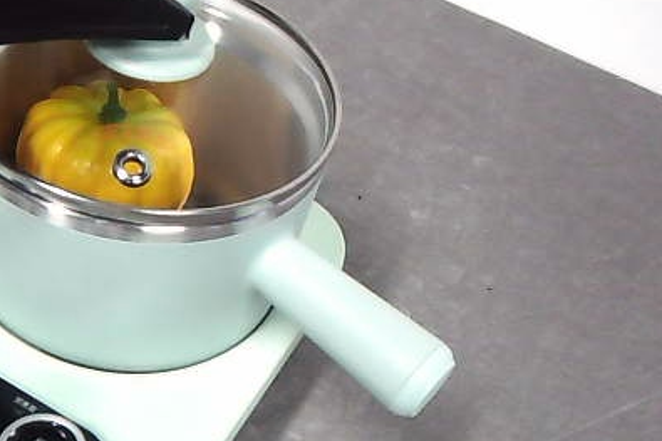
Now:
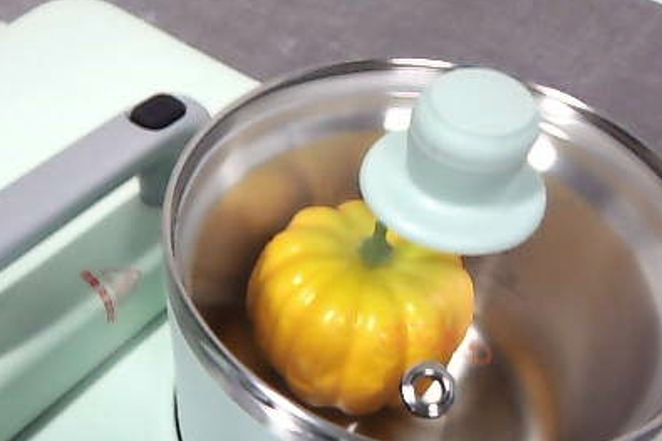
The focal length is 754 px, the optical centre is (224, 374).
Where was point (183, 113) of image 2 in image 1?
out of view
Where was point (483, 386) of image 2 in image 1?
hidden
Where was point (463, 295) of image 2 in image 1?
[182, 148]
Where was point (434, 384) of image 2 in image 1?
[137, 164]
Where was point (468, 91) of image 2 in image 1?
out of view
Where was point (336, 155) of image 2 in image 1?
hidden
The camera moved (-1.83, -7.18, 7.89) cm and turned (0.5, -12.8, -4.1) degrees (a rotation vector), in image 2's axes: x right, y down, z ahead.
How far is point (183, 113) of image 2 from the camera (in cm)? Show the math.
Match in image 1: out of view, so can't triangulate
Depth by eye ≈ 27.5 cm
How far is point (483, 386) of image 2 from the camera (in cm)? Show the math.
Match in image 1: hidden, so can't triangulate
Depth by eye ≈ 29.3 cm
